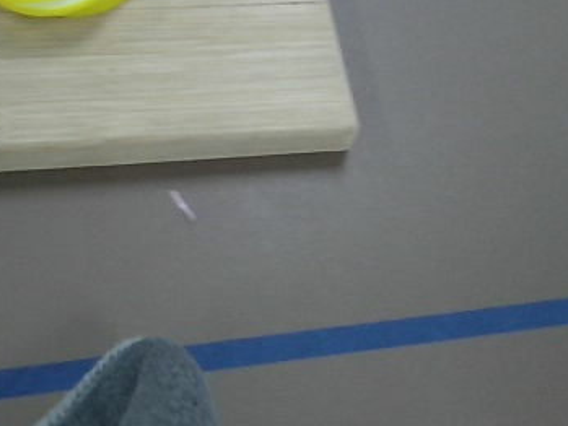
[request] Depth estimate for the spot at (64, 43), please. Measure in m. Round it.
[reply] 0.29 metres.
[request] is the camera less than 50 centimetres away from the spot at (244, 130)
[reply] Yes.
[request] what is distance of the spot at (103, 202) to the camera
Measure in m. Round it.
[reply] 0.28 metres.
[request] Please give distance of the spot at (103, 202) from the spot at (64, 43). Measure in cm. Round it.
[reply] 7 centimetres.
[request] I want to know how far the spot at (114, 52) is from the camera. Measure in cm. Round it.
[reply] 29 centimetres.
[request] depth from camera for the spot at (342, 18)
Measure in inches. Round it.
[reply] 13 inches.
